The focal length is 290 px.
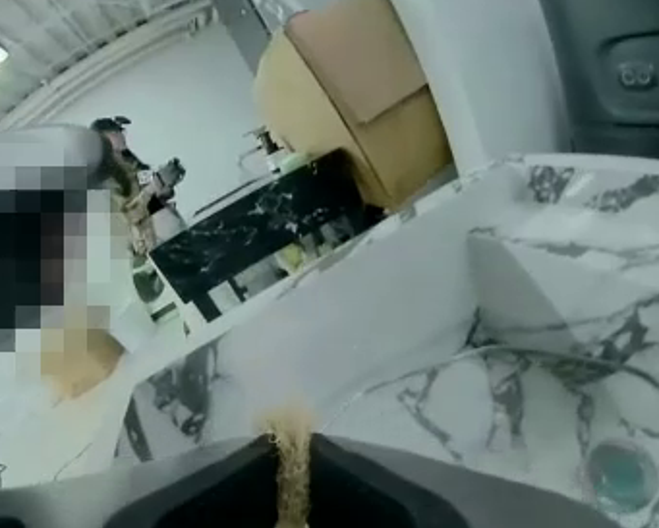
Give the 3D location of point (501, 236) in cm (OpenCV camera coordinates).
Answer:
(14.9, -2.5, 24.0)

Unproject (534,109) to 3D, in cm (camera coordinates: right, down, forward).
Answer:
(49.9, -37.6, 61.3)

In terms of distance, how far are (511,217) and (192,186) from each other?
3189 mm

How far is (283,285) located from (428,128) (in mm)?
593

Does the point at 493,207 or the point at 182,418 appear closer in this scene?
the point at 182,418

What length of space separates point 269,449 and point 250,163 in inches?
43.50

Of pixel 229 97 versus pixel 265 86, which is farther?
pixel 229 97

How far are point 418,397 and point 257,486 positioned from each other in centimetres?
23.8

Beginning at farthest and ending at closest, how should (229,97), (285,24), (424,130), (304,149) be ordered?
(229,97)
(304,149)
(424,130)
(285,24)

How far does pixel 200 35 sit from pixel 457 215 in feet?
11.956

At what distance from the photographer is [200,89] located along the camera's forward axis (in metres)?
2.709

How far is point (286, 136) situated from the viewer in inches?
35.81

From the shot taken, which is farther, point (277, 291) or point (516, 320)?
point (516, 320)

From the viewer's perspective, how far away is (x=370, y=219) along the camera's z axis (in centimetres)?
77.8

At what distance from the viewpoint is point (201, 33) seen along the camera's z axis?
8.398ft

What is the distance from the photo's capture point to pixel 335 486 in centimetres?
7.6

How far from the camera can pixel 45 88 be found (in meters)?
1.813

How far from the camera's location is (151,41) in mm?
2283

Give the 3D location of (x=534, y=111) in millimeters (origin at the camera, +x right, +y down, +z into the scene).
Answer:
(499, -371, 613)

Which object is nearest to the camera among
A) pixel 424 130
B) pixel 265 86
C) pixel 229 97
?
pixel 424 130

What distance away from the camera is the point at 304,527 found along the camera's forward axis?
87mm

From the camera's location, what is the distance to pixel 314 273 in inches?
8.95

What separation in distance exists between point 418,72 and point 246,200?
0.472 meters
